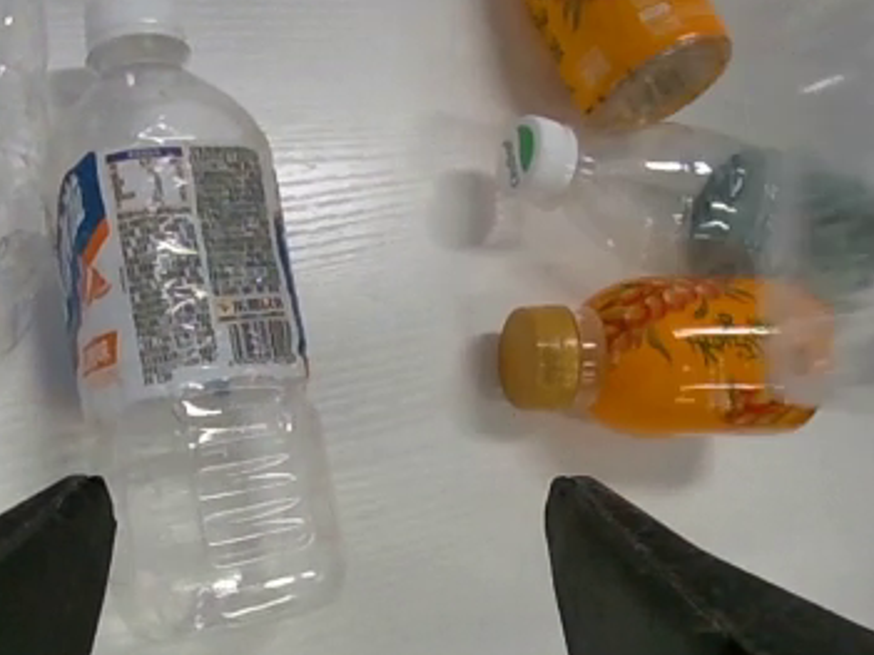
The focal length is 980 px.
Between saying the orange-filled bottle at (636, 36) is on the photo's right and saying it is on the photo's left, which is accurate, the first or the second?
Answer: the first
Sweeping sideways from the photo's centre, which direction gets you to the edge without ever passing the orange-filled bottle at (636, 36), right or left?
Answer: left
